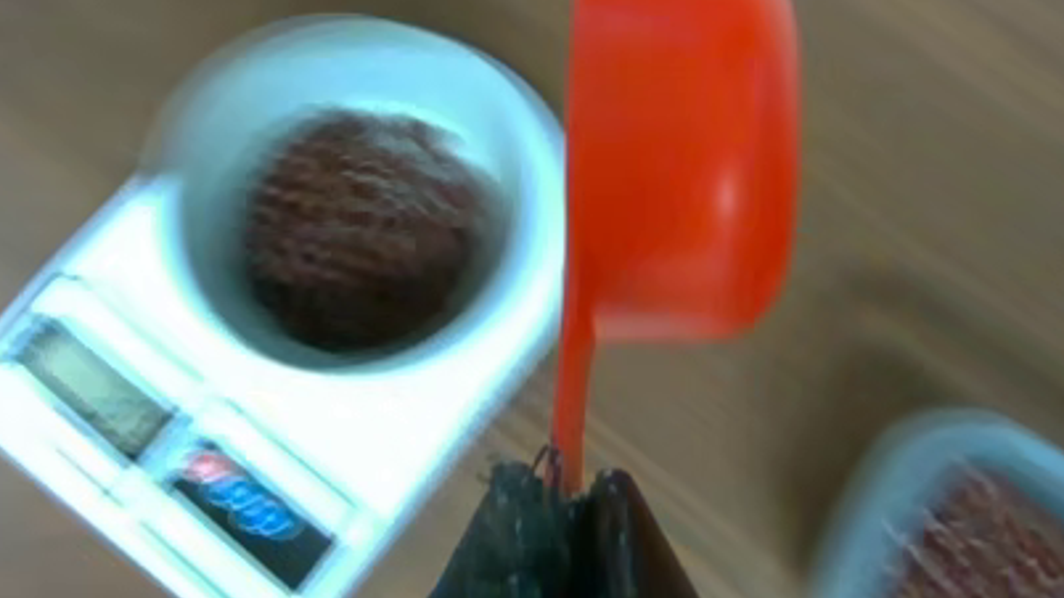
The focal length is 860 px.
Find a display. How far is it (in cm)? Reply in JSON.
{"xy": [70, 369], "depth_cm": 31.2}
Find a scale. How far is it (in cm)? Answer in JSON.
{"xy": [242, 451], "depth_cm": 31.0}
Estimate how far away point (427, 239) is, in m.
0.313
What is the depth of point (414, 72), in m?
0.307
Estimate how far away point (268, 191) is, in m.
0.306
